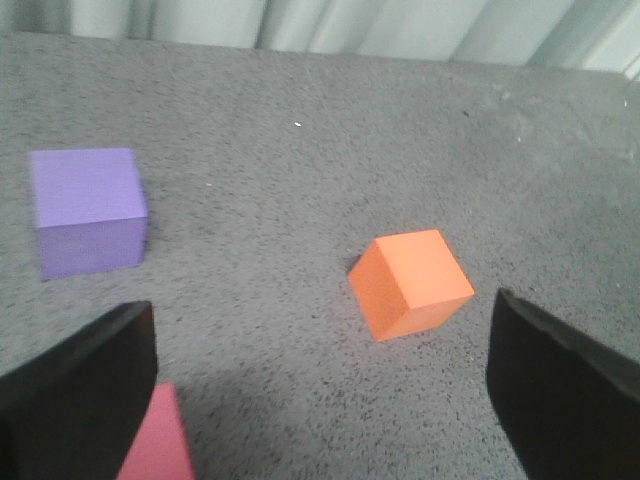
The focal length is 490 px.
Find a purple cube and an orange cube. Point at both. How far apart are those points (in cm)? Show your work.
Purple cube: at (87, 190), depth ≈ 30.8 cm
Orange cube: at (410, 284), depth ≈ 35.1 cm
Offset in the image plane ≈ 22.0 cm
Depth offset = 35.1 - 30.8 = 4.3 cm
Distance = sqrt(offset in the image plane^2 + depth offset^2) = sqrt(22.0^2 + 4.3^2) = 22.4 cm
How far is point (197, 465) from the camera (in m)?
0.29
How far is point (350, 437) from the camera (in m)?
0.33
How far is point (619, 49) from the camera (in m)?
0.85
